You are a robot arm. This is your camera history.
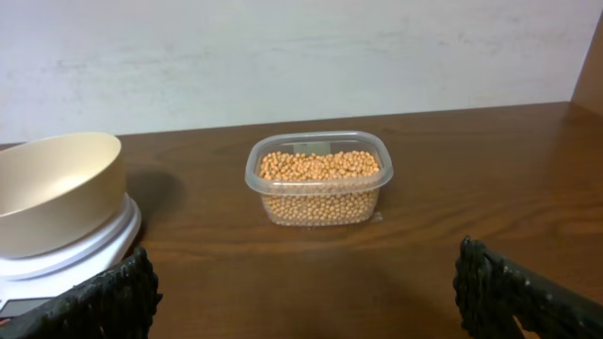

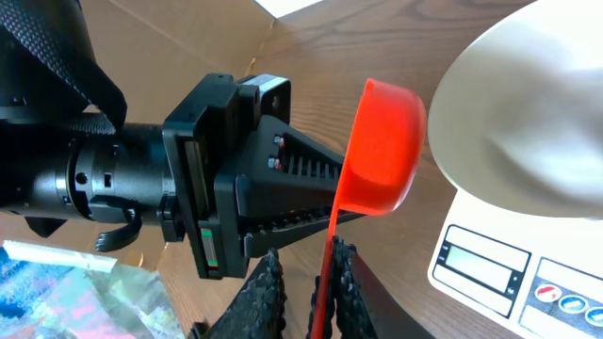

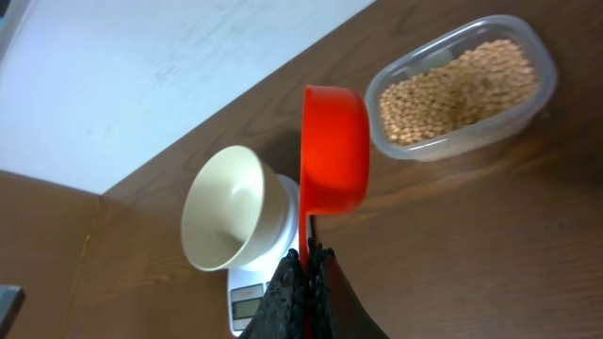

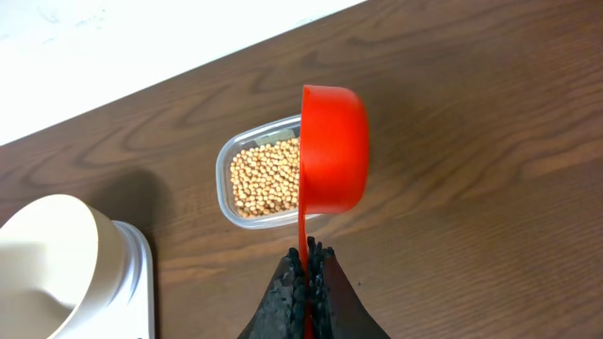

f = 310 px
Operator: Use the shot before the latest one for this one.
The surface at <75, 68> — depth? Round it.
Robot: about 57 centimetres
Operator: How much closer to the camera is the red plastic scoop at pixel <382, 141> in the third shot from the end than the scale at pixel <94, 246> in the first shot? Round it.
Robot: 19 centimetres
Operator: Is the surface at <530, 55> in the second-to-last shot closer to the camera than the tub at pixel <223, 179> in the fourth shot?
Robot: yes
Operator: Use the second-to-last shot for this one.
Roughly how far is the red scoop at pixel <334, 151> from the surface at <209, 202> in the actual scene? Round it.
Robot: about 41 centimetres
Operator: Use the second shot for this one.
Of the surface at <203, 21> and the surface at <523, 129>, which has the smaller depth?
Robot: the surface at <523, 129>
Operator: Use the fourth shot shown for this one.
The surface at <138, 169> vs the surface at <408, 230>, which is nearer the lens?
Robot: the surface at <408, 230>
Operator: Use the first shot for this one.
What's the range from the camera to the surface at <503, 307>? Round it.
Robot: about 7 centimetres
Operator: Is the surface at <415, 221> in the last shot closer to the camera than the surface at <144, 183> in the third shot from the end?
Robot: no
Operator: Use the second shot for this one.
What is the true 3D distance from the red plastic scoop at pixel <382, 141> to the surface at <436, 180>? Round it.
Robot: about 26 centimetres
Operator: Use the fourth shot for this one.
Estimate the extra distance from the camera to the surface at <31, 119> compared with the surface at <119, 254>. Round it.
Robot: about 18 centimetres
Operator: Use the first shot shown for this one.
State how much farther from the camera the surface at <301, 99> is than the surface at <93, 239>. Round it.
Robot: about 29 centimetres
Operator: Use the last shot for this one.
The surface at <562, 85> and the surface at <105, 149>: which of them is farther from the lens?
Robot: the surface at <105, 149>
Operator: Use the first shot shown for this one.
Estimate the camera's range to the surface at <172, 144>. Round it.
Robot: about 57 centimetres
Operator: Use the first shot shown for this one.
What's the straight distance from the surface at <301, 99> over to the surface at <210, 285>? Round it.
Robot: about 40 centimetres
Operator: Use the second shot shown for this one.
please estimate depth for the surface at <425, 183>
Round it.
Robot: about 35 centimetres
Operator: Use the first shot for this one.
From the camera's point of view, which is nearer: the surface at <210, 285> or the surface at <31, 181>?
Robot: the surface at <210, 285>
